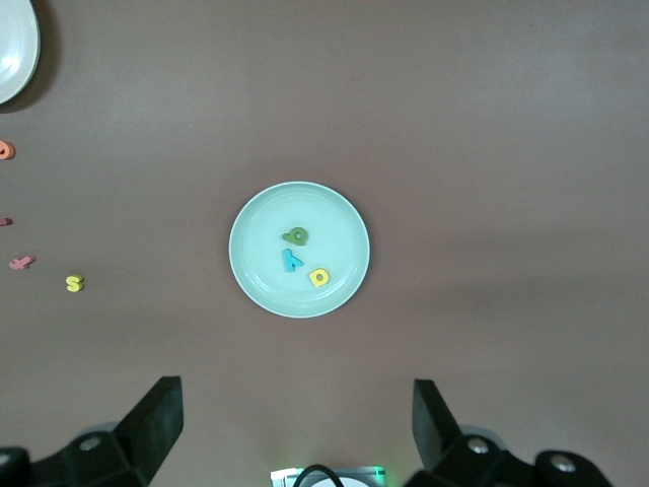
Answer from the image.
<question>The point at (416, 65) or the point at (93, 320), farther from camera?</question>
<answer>The point at (93, 320)</answer>
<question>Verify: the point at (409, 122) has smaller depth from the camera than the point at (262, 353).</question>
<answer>Yes</answer>
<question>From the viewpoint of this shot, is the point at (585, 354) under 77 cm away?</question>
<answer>Yes</answer>
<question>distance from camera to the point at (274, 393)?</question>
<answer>63.6 cm</answer>
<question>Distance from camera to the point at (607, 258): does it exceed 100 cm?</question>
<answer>No</answer>
